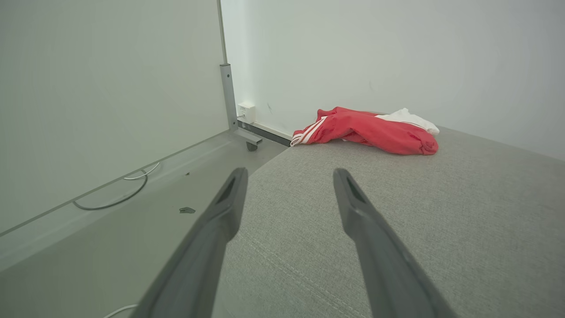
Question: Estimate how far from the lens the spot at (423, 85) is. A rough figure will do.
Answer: Approximately 24 inches.

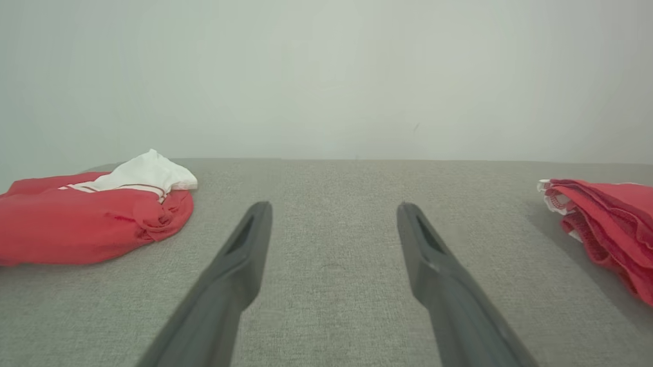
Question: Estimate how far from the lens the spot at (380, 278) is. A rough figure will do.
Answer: Approximately 10 inches.

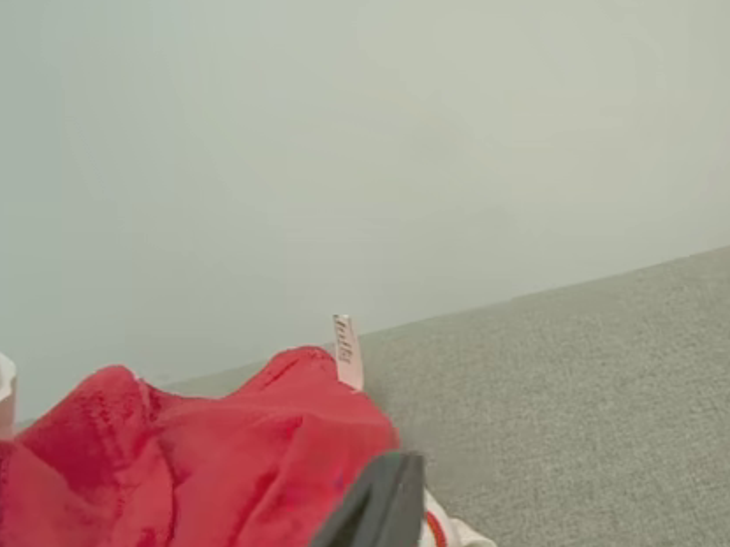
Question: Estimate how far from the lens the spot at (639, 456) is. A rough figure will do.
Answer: Approximately 11 inches.

